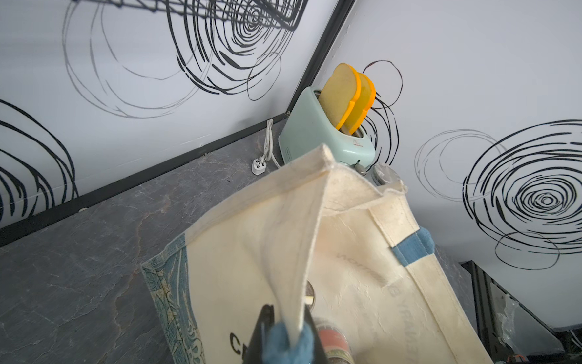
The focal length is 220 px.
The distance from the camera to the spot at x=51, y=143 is 26.4 cm.
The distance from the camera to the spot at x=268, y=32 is 45.7 cm.
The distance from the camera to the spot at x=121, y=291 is 26.6 cm.
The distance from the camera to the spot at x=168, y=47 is 31.3 cm.
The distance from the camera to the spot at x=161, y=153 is 41.9 cm.
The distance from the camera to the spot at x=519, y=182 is 56.8 cm.
